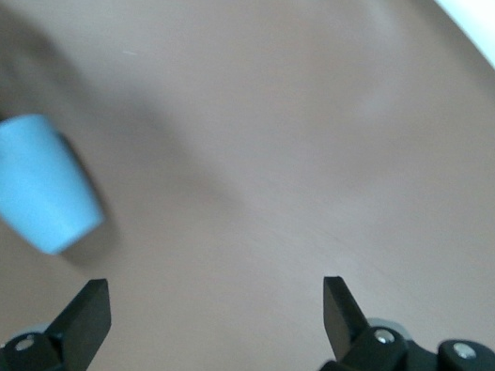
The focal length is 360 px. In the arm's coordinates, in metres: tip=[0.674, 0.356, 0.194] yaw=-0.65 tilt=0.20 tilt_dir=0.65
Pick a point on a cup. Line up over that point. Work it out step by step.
Cup: at (27, 182)
Spot straight below the gripper: (217, 228)
Offset right in the image ≈ -0.152 m
Offset up in the image ≈ 0.045 m
Image right, in the arm's axes = (cos(yaw), sin(yaw)) = (cos(-0.65), sin(-0.65)) = (0.796, -0.605)
Image up, in the arm's axes = (-sin(yaw), cos(yaw)) = (0.605, 0.796)
Move = offset right × image right + offset up × image up = -0.152 × (0.796, -0.605) + 0.045 × (0.605, 0.796) = (-0.094, 0.128) m
New position = tip + move = (0.674, 0.356) + (-0.094, 0.128) = (0.580, 0.484) m
Length of the move = √((-0.094)² + 0.128²) = 0.159 m
Already lined up (within 0.02 m)? 0.159 ≥ 0.02, so no
